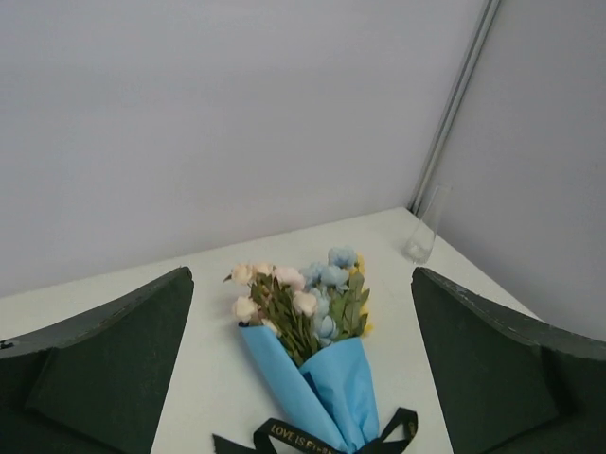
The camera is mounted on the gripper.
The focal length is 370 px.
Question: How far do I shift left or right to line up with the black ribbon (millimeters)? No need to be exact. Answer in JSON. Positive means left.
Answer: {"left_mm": 37}

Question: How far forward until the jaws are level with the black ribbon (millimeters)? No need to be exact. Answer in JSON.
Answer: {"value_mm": 31}

